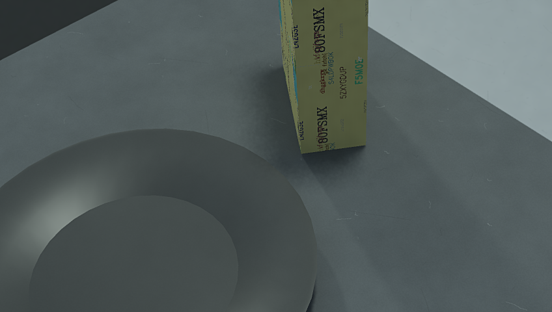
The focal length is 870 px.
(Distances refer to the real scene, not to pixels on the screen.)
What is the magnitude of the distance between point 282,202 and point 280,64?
13.3 cm

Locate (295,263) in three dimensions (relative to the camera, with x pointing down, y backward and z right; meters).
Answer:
(0.055, -0.447, 0.010)

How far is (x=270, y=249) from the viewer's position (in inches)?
18.04

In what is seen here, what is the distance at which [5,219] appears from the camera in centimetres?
48.1

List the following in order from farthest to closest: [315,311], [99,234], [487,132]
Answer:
[487,132], [99,234], [315,311]

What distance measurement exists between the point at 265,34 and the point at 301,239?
0.194 m

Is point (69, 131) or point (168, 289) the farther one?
point (69, 131)

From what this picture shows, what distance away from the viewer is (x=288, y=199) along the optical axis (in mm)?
475

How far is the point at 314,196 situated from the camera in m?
0.496

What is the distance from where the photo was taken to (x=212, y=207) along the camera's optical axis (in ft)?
1.600

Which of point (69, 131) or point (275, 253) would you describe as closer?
point (275, 253)

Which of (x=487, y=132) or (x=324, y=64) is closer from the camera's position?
(x=324, y=64)

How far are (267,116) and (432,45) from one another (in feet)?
5.001

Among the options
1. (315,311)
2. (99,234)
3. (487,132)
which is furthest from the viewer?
(487,132)

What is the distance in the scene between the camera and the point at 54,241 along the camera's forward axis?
480mm

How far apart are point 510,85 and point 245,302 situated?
1564 mm

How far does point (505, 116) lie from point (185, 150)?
0.637 ft

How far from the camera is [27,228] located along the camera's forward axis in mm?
480

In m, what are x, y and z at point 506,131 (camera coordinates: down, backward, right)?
(-0.015, -0.522, 0.138)

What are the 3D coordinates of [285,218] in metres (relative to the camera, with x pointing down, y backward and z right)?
(0.033, -0.468, 0.005)

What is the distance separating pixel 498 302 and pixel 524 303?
0.013 m

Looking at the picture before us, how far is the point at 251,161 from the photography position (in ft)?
1.627

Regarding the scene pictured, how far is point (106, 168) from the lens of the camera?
0.505 meters
